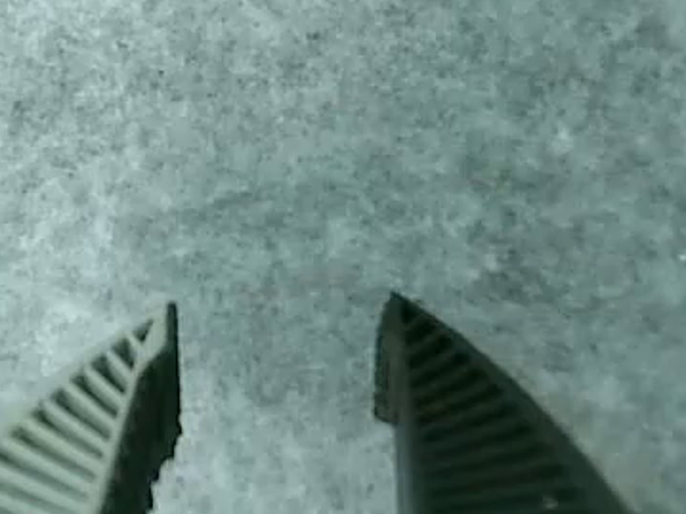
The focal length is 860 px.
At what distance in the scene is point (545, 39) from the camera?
14.4 centimetres

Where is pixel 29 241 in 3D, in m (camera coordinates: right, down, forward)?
(-0.052, -0.002, 0.139)

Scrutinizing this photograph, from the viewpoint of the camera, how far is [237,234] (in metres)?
0.142

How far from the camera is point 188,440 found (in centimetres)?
14.4

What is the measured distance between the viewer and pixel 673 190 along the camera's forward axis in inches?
5.80

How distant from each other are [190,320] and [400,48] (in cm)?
5.7

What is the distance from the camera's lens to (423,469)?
95 mm

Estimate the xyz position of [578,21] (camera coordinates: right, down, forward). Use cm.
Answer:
(3.9, -3.9, 14.4)

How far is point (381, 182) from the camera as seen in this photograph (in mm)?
143

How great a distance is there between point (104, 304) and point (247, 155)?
0.034 meters

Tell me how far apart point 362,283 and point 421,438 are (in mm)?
48

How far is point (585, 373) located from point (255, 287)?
0.056 meters

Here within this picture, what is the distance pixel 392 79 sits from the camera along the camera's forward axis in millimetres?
143

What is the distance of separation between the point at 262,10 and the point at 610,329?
0.078 m

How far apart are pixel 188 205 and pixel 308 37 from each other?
3.4 centimetres

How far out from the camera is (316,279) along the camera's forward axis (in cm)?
14.4

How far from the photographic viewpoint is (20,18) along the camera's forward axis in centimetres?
13.6

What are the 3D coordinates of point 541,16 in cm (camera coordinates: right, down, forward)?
(3.3, -4.0, 14.4)
